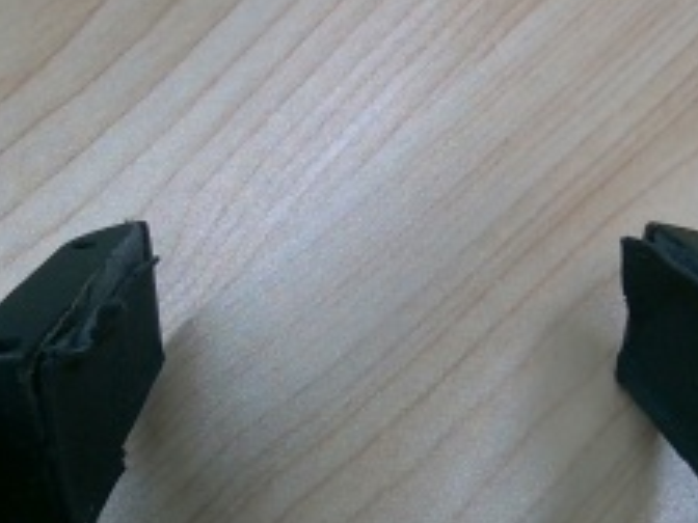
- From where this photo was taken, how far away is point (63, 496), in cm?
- about 6.7 cm
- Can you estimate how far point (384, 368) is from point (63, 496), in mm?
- about 50 mm
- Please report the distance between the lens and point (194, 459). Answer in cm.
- about 9.7 cm
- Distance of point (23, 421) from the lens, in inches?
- about 2.5 in
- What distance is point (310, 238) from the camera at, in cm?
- about 11.4 cm
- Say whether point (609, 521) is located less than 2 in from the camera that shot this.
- no
